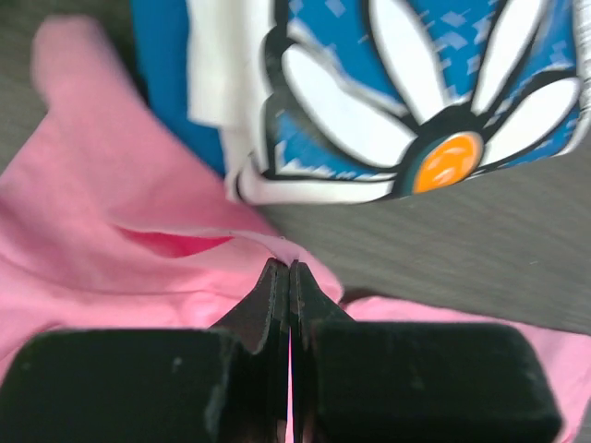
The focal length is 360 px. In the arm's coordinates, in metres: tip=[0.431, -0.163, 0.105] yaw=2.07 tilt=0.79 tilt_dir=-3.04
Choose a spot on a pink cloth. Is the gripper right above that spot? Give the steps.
Pink cloth: at (122, 234)
Spot straight below the gripper: (239, 232)
Offset right in the picture: about -0.066 m
Offset up in the picture: about 0.004 m
Picture right, in the arm's axes = (cos(yaw), sin(yaw)) = (cos(2.07), sin(2.07)) = (-0.479, 0.878)
Picture up, in the arm's axes = (-sin(yaw), cos(yaw)) = (-0.878, -0.479)
Move = offset right * picture right + offset up * picture up = -0.066 * (-0.479, 0.878) + 0.004 * (-0.878, -0.479) = (0.028, -0.060) m
Target = tip + move = (0.431, -0.163) + (0.028, -0.060) = (0.459, -0.223) m
Length of the move = sqrt(0.028^2 + (-0.060)^2) = 0.066 m
Lined up (within 0.02 m)? 0.066 >= 0.02, so no
